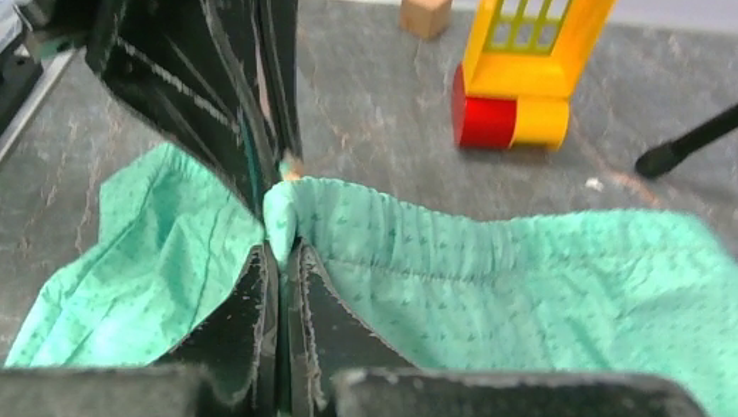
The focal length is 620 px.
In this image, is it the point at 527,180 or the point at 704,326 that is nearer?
the point at 704,326

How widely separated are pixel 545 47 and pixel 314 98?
156mm

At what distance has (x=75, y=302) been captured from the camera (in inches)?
11.65

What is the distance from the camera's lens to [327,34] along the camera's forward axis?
487mm

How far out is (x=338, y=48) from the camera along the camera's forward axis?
0.477 meters

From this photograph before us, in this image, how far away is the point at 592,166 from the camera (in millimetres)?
416

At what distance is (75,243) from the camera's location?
1.118 ft

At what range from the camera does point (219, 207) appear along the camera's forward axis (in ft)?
1.096

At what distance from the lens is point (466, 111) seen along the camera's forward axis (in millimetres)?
392

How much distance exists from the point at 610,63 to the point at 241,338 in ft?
1.535

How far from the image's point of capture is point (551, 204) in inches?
15.45

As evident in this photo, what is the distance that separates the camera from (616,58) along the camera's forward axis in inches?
19.42

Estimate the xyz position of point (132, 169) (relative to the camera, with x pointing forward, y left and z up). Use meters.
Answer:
(0.338, 0.136, 0.022)

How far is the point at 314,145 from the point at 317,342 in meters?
0.328

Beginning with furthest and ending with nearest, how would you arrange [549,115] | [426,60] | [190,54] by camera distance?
[426,60] > [549,115] > [190,54]

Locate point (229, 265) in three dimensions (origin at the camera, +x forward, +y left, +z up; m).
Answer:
(0.314, 0.073, -0.030)

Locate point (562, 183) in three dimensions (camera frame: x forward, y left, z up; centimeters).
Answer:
(40.5, -12.1, 1.6)

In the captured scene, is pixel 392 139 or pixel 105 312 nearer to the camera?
pixel 105 312

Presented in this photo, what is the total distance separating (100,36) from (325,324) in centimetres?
13.8

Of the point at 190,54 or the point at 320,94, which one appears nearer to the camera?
the point at 190,54

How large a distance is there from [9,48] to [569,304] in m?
0.418

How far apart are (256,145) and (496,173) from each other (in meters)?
0.247

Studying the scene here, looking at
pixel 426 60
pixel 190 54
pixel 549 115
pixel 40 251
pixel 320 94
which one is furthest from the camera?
pixel 426 60
